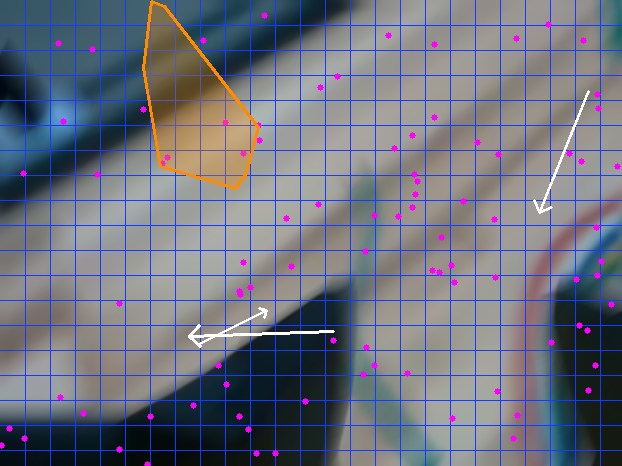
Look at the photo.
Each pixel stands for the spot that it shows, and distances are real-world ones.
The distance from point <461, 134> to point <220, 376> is thirty-four centimetres.
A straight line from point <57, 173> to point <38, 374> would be fourteen centimetres long.
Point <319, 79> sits forty-two centimetres from the camera.
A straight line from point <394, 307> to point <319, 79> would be nineteen centimetres long.
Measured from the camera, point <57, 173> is forty centimetres away.
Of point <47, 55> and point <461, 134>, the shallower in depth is point <461, 134>.
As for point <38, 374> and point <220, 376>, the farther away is point <38, 374>.
